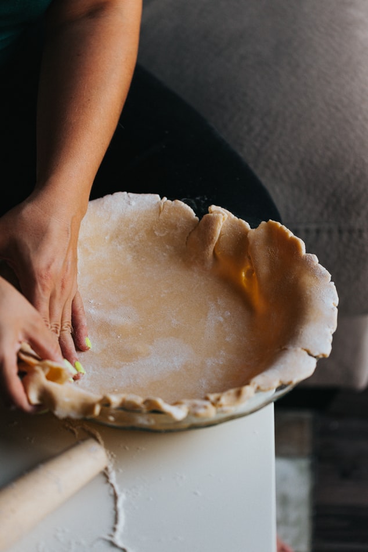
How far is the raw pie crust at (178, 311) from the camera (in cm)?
72.1
